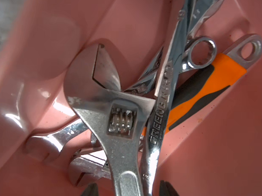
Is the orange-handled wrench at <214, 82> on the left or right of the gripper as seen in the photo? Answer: right
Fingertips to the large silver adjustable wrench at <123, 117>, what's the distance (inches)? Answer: 1.8 inches
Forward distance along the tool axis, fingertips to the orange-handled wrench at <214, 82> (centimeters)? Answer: 5.0 centimeters
